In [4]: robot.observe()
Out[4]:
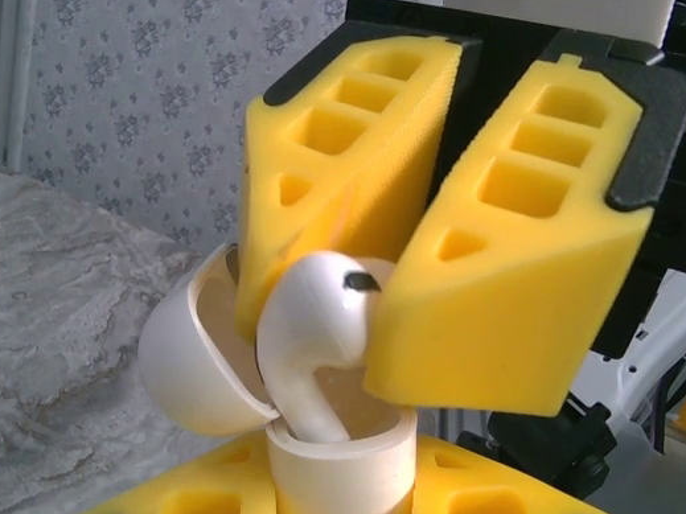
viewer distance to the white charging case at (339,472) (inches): 2.5
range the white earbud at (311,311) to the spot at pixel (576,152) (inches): 1.9
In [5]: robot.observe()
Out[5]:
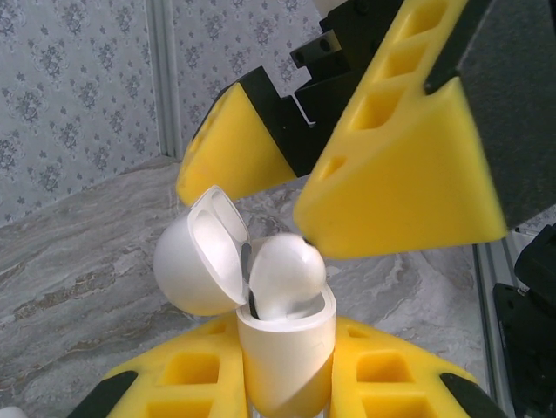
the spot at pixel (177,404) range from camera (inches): 2.2
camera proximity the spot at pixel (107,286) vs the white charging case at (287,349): white charging case at (287,349)
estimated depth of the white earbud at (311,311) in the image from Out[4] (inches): 2.3
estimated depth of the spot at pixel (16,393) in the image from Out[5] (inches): 12.5
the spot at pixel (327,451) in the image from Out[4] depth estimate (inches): 2.5
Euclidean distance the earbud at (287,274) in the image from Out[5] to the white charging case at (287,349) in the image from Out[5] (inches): 0.5
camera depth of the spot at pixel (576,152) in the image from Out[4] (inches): 3.0
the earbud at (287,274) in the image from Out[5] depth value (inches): 2.6
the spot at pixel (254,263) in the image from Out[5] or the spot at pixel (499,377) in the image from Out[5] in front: spot at pixel (254,263) in the image from Out[5]
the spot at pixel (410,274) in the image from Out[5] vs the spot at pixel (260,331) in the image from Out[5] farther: spot at pixel (410,274) in the image from Out[5]
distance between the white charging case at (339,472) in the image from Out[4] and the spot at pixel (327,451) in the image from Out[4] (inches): 0.1
